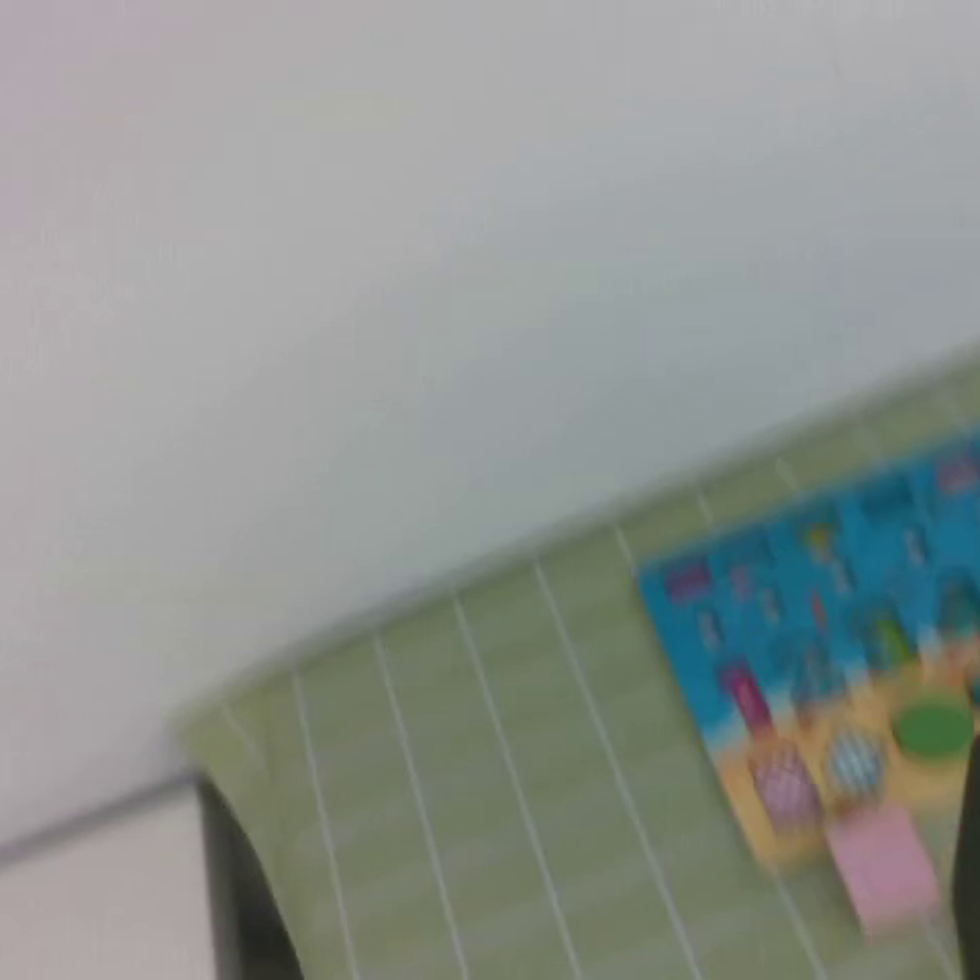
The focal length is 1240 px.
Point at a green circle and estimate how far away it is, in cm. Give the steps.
Location: (934, 725)
Edge pixels: (893, 727), (972, 727)
Size in the image = 972 − 893 = 79 px
Real size ≈ 3.3 cm
Depth = focal length × real size ÷ size in the image = 1240 × 3.3 ÷ 79 = 51.8 cm
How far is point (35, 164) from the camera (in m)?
0.43
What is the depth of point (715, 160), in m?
0.53
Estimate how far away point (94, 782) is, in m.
0.70
